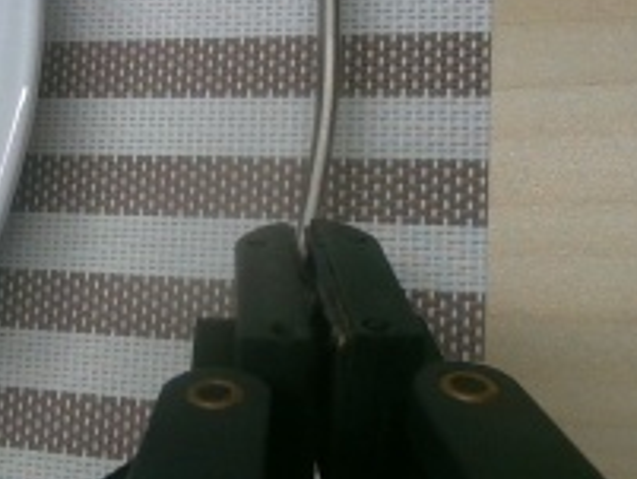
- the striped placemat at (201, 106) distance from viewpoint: 5.0 inches
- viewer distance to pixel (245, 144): 5.0 inches
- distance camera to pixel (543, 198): 4.8 inches
